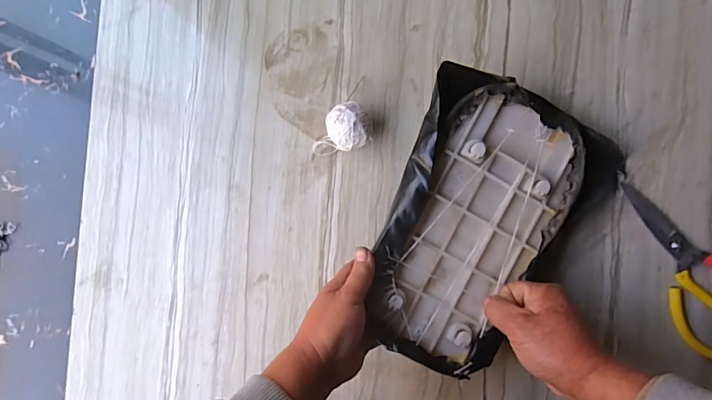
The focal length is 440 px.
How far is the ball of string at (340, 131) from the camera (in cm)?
49.6
